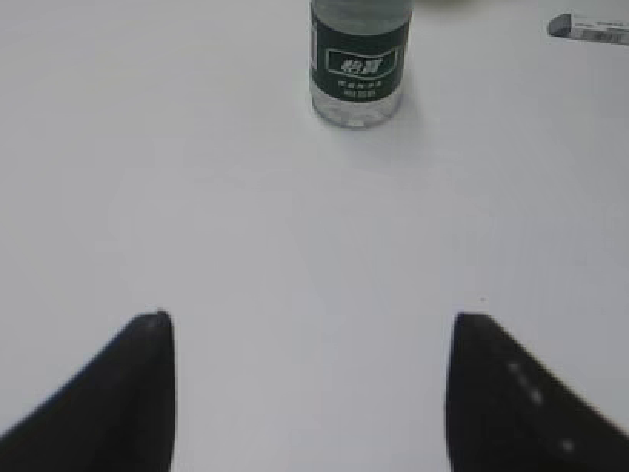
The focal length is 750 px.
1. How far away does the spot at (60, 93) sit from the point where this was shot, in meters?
Close to 0.495 meters.
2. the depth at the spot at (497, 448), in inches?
It's about 3.8 inches away.
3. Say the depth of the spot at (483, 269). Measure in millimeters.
The spot at (483, 269) sits about 413 millimeters away.
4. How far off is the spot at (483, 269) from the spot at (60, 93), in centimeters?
Straight line: 29.5 centimeters.
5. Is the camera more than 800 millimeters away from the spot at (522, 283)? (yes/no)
No.
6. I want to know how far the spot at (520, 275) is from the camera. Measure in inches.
16.2 inches from the camera.
